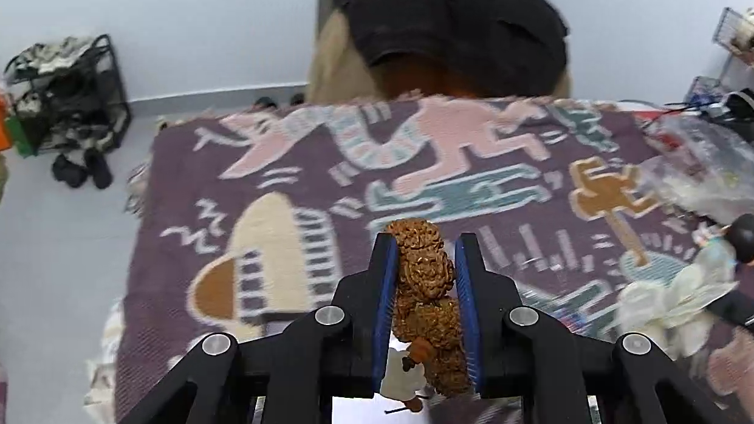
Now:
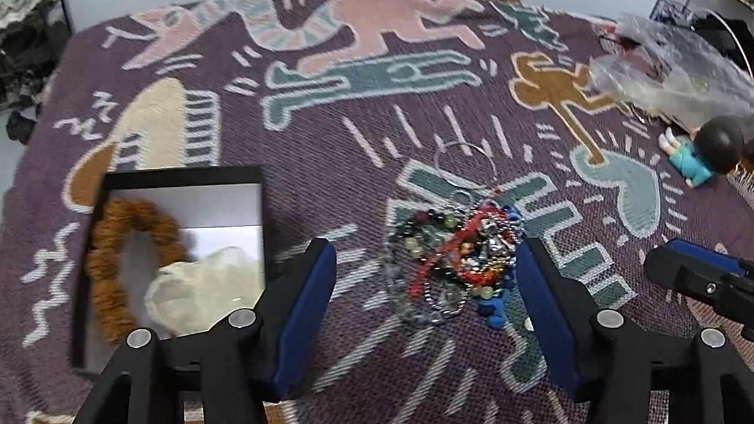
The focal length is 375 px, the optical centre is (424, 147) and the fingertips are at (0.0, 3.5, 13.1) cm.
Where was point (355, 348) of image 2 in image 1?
out of view
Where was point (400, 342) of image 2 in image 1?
[500, 421]
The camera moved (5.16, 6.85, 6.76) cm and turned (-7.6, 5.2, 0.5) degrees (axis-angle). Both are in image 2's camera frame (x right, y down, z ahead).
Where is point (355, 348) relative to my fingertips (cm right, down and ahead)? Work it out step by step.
In image 1: out of view, so can't triangulate
Depth by eye ≈ 18.2 cm
Right of the camera ≈ -3.7 cm
Down from the camera ≈ 11.1 cm
From the fingertips = (right, down, depth) - fingertips = (-3.7, 11.1, 18.2) - (0.0, 3.5, 13.1) = (-3.7, 7.6, 5.1) cm
Between the fingers? no
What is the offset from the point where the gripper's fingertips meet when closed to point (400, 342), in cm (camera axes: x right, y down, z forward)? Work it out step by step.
In image 1: (500, 421)
Lens distortion: too large to triangulate
Depth by eye ≈ 19.0 cm
Right of the camera ≈ -1.3 cm
Down from the camera ≈ 11.0 cm
From the fingertips = (right, down, depth) - fingertips = (-1.3, 11.0, 19.0) - (0.0, 3.5, 13.1) = (-1.3, 7.5, 5.9) cm
Between the fingers? no
